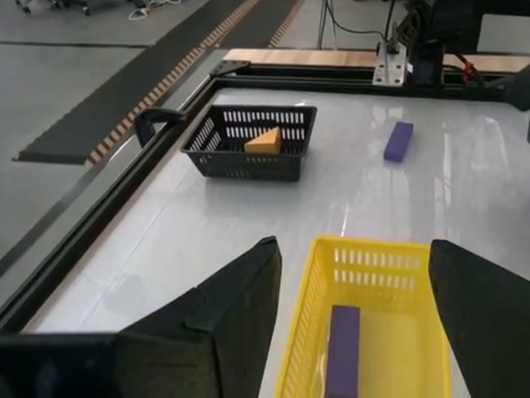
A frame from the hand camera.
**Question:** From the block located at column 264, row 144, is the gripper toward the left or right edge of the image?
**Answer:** right

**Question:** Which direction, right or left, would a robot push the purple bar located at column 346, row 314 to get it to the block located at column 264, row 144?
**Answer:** left

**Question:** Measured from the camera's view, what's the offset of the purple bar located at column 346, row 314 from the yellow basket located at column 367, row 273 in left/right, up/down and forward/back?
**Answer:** 2.4 cm left, then 2.7 cm down, then 4.1 cm back

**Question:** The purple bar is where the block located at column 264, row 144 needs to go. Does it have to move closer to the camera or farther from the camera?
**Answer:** closer

